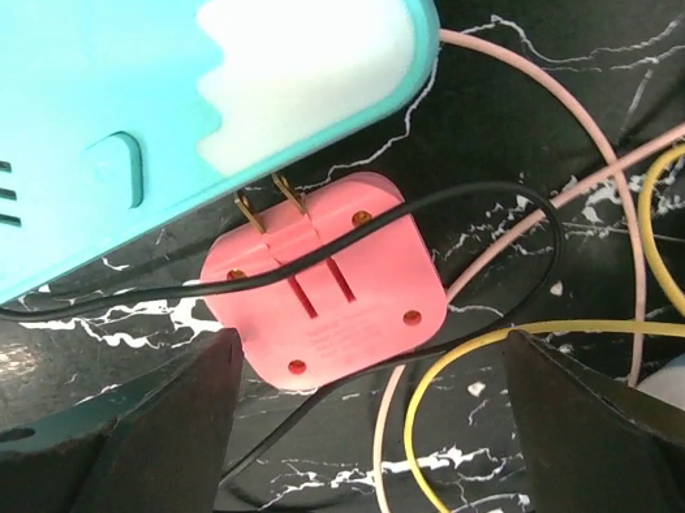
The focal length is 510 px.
In this image, how far are the gripper's fingertips from the teal power strip at [87, 125]?

9 centimetres

